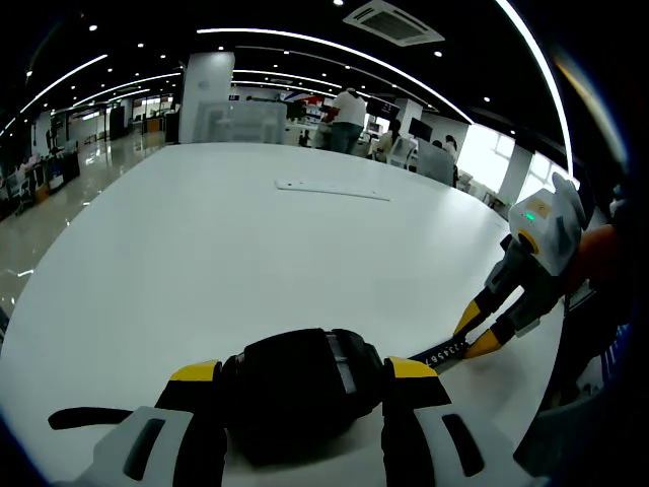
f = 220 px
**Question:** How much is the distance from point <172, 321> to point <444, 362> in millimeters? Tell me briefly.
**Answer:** Looks like 265 mm.

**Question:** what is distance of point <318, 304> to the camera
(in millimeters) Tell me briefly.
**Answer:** 212 mm.

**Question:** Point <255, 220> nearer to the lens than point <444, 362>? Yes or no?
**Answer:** no

